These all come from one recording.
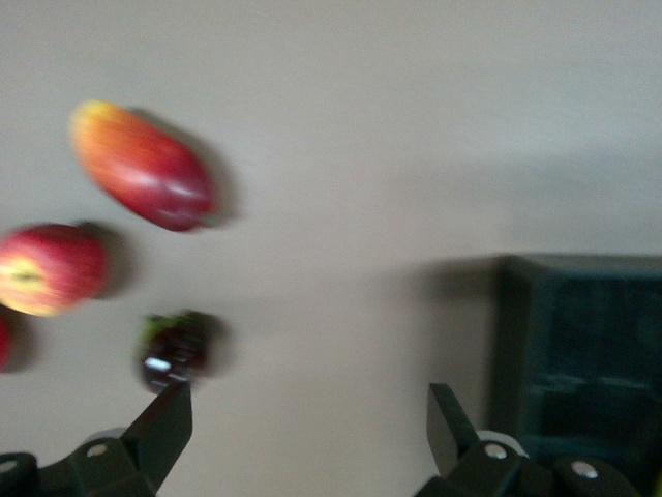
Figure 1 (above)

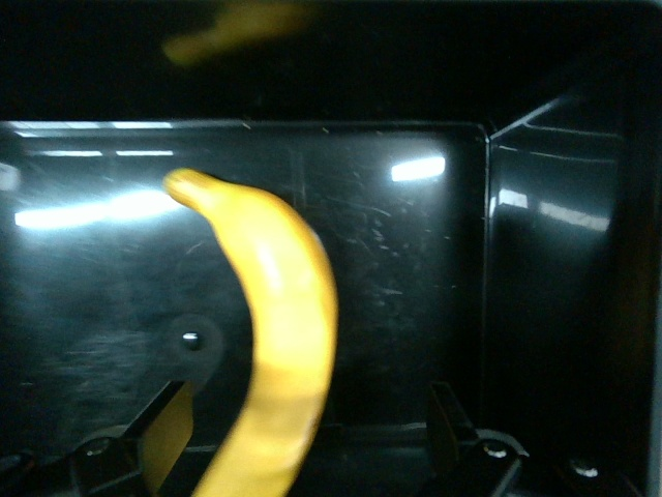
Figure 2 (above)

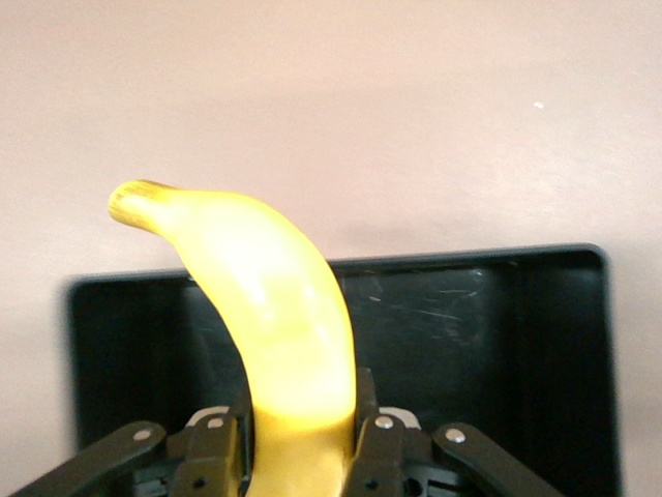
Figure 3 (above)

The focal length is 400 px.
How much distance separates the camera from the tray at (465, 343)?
32.5 centimetres
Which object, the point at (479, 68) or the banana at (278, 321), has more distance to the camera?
the point at (479, 68)
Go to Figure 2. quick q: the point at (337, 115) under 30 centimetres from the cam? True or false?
true
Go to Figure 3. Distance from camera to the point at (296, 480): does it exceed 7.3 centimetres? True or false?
true
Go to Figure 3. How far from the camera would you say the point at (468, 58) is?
32.6 centimetres
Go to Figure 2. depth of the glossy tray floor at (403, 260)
20.2 centimetres
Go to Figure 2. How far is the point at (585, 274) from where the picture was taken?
13.8 centimetres
